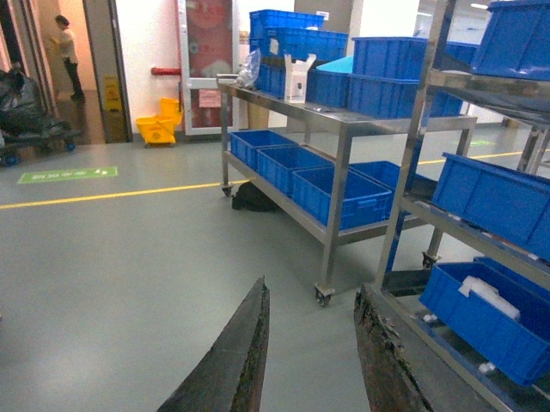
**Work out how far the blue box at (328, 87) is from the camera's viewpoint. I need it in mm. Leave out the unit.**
1767

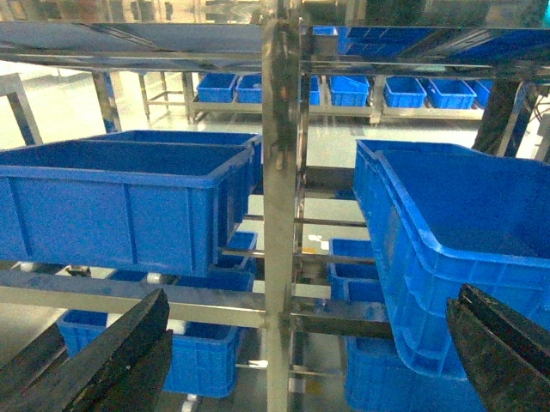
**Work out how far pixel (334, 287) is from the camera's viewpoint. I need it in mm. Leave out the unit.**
1057

